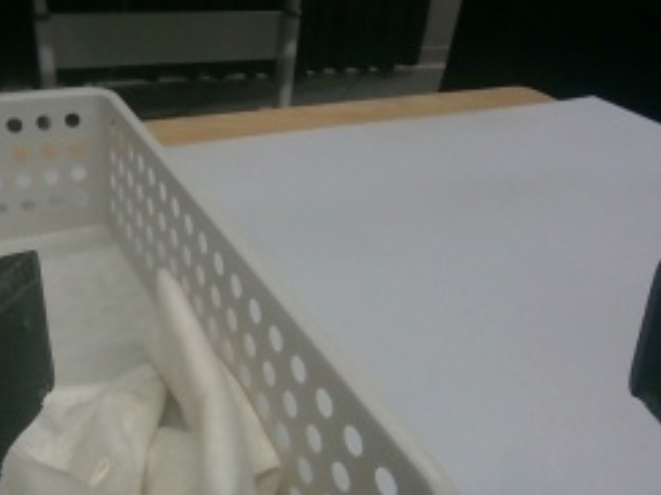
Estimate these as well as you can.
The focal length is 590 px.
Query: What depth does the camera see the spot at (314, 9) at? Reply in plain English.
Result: It's roughly 238.4 cm from the lens.
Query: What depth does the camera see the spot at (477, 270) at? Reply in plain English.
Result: It's roughly 37.3 cm from the lens.
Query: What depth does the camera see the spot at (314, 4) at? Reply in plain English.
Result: It's roughly 236.9 cm from the lens.
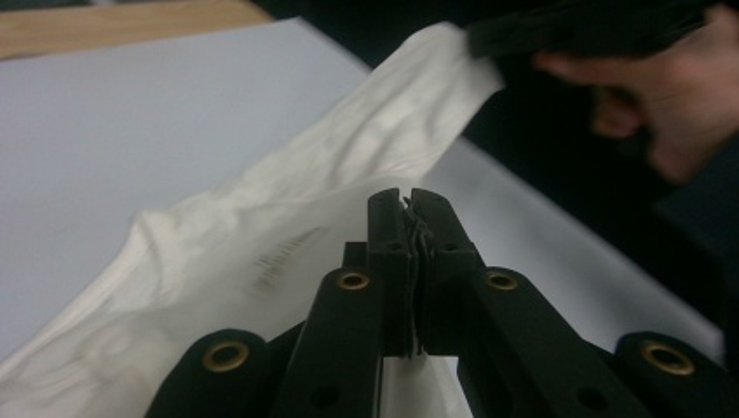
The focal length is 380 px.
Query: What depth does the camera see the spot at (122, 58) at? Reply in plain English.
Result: It's roughly 29.0 cm from the lens.
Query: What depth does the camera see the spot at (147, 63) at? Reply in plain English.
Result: It's roughly 29.5 cm from the lens.
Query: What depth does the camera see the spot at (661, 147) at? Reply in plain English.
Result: It's roughly 24.1 cm from the lens.
